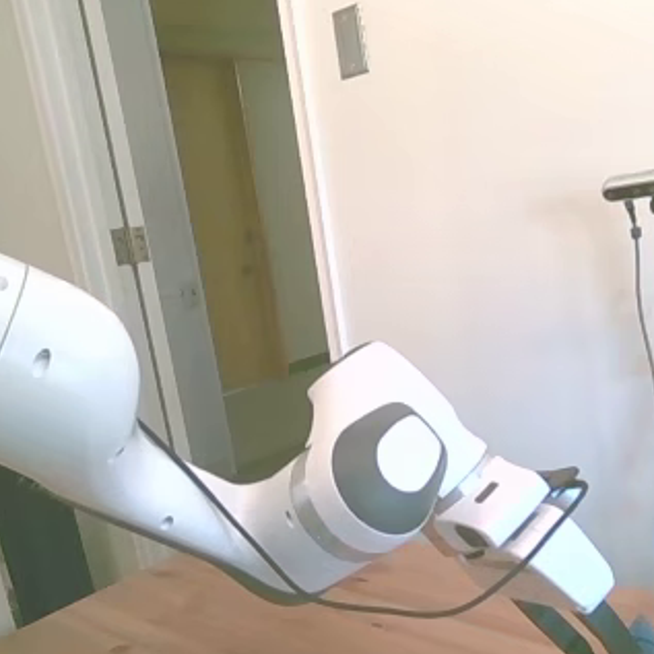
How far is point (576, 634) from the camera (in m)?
0.724
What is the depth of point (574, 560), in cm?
57.9
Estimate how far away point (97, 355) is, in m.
0.442
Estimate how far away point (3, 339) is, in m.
0.426
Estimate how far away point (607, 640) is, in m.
0.626
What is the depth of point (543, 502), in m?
0.595
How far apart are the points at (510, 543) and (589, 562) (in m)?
0.057
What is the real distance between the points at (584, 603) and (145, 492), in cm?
31.6
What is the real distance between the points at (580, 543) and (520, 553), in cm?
4.4
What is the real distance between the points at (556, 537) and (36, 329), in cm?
36.6
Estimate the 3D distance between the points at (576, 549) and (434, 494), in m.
0.111
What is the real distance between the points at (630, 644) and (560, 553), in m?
0.118
